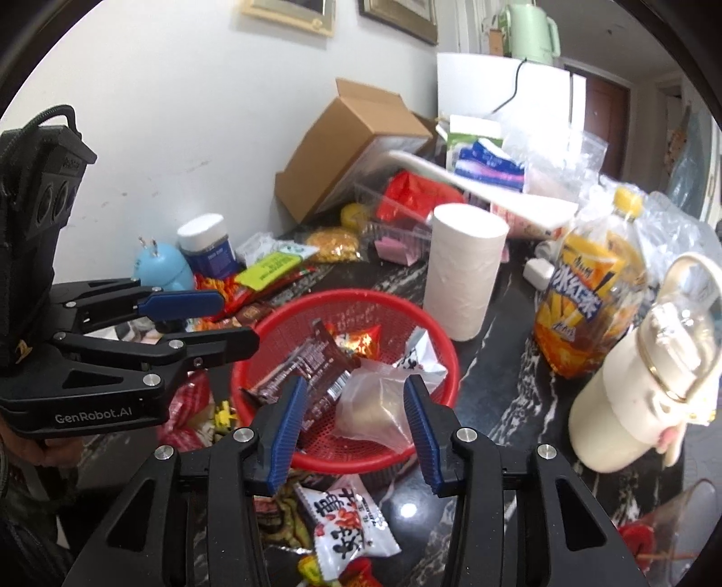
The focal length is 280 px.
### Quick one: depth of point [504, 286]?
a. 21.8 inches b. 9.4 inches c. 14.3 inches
c

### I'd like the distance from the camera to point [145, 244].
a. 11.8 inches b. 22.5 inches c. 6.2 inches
a

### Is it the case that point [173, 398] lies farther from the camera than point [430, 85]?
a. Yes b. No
b

